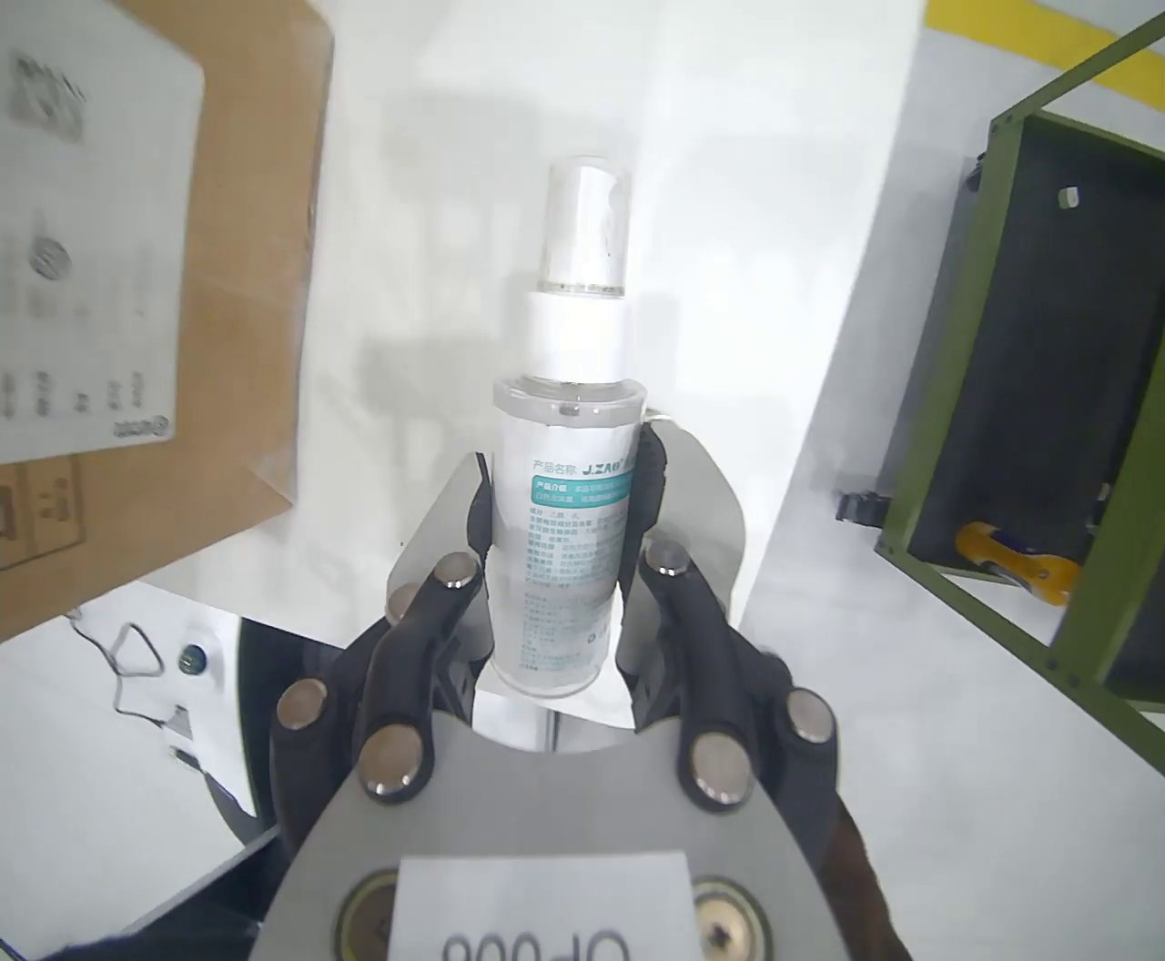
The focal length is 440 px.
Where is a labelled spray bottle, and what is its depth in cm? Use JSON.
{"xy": [568, 419], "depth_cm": 9.6}
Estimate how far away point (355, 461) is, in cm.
23.0
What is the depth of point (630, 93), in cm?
17.3
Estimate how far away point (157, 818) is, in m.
1.221
